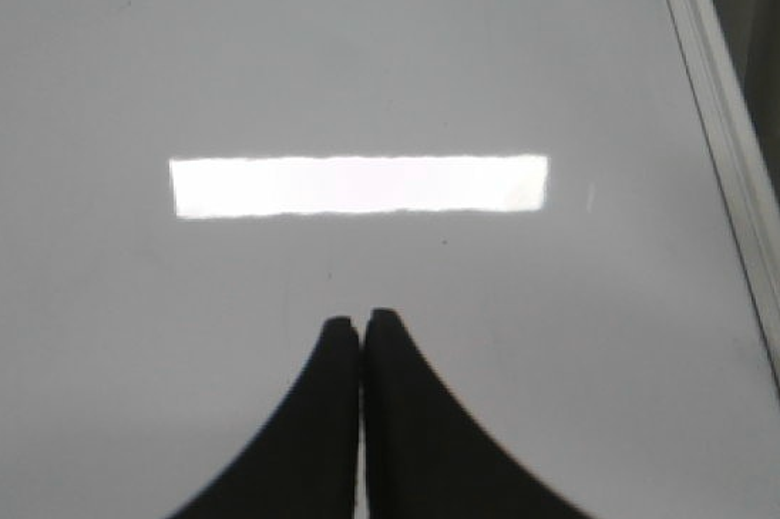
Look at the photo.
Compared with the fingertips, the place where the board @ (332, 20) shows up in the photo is higher.
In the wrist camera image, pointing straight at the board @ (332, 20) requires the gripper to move up.
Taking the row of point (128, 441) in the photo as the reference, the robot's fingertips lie above it.
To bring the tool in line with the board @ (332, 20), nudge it left.
